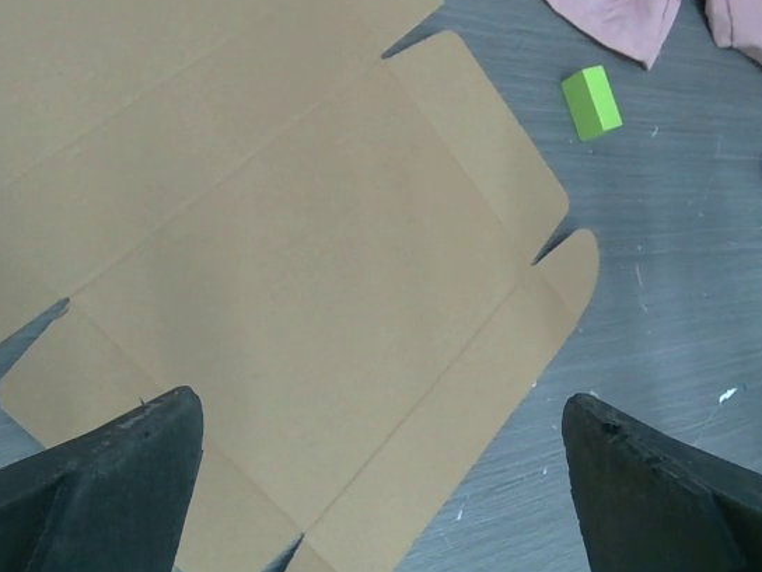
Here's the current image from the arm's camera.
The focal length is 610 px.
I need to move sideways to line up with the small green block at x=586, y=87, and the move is 15.5 centimeters right.
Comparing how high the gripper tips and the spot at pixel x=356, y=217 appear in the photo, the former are lower.
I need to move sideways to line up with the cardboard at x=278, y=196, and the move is 6.4 centimeters left.
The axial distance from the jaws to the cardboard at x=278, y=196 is 21.1 centimeters.
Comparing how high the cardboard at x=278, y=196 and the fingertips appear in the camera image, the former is higher.
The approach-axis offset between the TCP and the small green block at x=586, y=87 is 36.4 centimeters.
